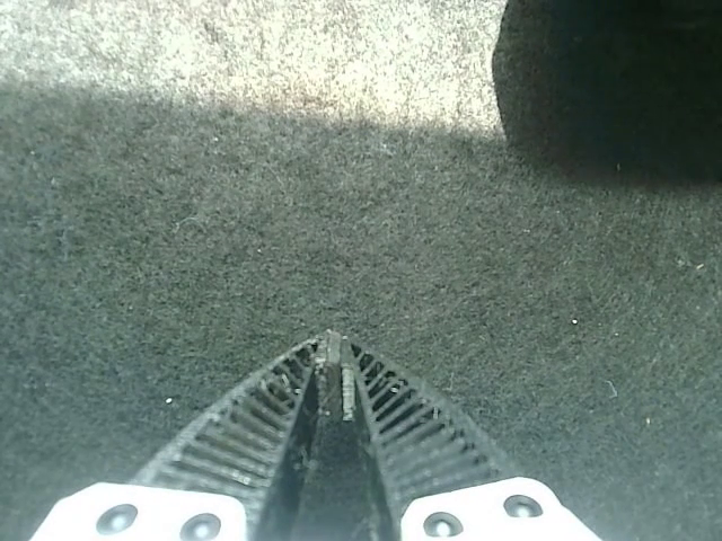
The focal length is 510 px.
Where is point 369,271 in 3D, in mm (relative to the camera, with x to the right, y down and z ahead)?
(4, 2, 159)

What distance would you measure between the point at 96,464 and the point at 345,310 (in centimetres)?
8.6

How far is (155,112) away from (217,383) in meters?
0.088

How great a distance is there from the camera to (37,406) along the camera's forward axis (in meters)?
0.153

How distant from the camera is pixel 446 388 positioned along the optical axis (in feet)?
0.509

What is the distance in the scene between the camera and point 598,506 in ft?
0.493

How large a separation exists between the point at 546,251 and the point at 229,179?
10.2 centimetres

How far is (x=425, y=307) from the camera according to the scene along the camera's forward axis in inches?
6.22

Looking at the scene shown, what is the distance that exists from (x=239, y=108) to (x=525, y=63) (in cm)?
9.4

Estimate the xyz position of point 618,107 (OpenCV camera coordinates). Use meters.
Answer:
(0.085, -0.051, 0.167)

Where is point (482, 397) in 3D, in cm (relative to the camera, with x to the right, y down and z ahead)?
(3.8, 4.0, 15.4)

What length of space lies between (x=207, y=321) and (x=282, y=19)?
0.332 ft

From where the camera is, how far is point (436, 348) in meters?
0.156

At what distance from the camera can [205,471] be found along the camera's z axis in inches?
3.43

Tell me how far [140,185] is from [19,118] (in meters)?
0.045

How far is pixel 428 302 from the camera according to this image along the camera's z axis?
0.158 m

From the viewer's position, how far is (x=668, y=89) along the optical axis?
168 mm

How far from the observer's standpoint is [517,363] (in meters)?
0.156
